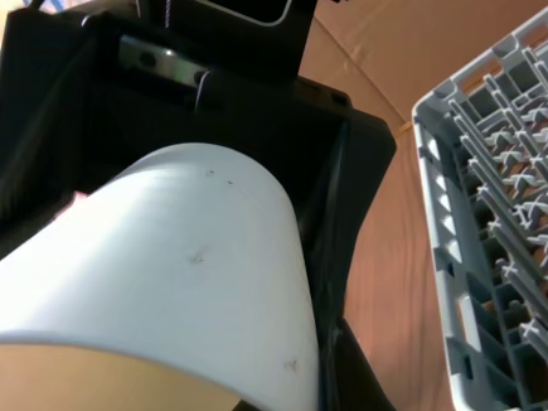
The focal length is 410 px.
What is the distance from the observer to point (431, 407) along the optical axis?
37.0 cm

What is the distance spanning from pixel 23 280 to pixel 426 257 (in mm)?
505

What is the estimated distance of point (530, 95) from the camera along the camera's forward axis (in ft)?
1.721

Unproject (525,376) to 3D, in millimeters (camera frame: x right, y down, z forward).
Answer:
(202, 137, 309)

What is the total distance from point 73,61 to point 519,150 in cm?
49.8

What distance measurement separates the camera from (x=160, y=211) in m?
0.087

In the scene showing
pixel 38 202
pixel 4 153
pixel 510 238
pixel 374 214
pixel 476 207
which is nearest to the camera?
pixel 4 153

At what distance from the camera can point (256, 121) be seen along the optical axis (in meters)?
0.145

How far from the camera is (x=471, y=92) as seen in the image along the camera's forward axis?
572 millimetres

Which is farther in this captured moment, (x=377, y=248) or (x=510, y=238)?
(x=377, y=248)

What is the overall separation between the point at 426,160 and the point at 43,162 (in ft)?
1.482

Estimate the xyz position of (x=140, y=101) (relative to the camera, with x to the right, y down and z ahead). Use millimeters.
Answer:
(-47, -37, 149)

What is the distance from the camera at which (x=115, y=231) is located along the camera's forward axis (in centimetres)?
8.1

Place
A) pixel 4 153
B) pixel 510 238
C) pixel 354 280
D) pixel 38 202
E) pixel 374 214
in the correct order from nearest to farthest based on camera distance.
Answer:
pixel 4 153 < pixel 38 202 < pixel 510 238 < pixel 354 280 < pixel 374 214

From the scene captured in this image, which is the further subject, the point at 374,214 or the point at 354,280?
the point at 374,214

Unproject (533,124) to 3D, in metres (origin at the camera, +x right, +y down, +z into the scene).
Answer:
(0.332, -0.104, 0.492)

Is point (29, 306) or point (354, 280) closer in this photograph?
point (29, 306)

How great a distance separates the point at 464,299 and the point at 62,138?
1.027 feet

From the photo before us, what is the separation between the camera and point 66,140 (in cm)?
13.9

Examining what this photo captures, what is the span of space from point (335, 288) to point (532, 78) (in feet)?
1.884

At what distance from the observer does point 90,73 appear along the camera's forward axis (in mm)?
140

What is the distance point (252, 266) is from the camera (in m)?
0.083

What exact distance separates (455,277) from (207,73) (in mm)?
293
